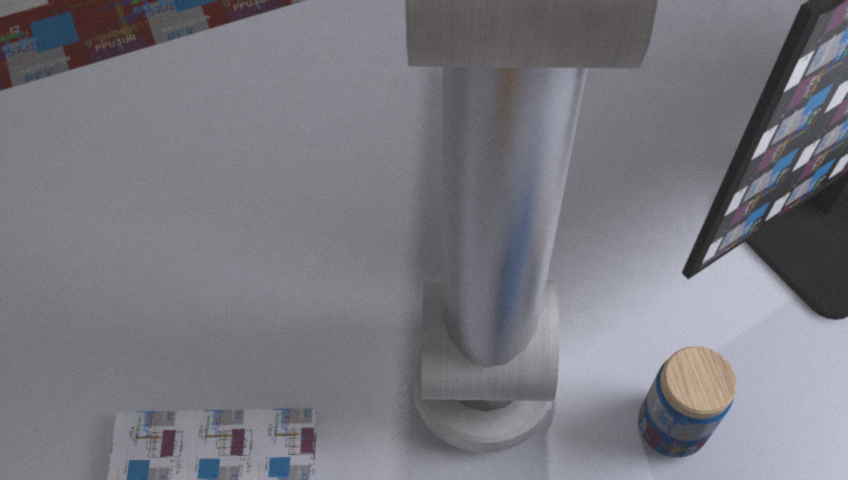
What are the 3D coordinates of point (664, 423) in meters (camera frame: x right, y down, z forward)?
(0.200, 0.152, 0.821)

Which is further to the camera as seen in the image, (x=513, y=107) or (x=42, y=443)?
(x=42, y=443)

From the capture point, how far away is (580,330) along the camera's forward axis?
0.938 metres

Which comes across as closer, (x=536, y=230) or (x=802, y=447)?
(x=536, y=230)

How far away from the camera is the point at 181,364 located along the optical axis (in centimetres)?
92.7

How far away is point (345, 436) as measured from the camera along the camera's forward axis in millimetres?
889

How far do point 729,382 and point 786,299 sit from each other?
0.199m

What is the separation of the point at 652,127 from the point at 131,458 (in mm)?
619

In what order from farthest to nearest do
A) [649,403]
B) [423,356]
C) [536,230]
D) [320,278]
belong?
[320,278], [649,403], [423,356], [536,230]

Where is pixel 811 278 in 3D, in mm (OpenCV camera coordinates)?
(373, 37, 951)

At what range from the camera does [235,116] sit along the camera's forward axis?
1.071 metres

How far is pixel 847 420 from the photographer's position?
2.920 ft

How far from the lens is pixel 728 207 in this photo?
726 millimetres

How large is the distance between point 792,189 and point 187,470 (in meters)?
0.561

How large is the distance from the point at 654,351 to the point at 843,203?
258 mm

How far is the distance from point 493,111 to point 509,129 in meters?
0.015

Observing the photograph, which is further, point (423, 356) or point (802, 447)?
point (802, 447)

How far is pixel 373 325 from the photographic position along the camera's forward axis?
94.4 centimetres

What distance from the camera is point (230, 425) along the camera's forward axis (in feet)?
2.887

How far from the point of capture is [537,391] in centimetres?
79.2

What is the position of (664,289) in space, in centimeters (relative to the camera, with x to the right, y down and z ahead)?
(23.3, 4.8, 95.9)

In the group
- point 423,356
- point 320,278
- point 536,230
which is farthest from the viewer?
point 320,278

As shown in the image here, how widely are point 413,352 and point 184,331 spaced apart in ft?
0.722
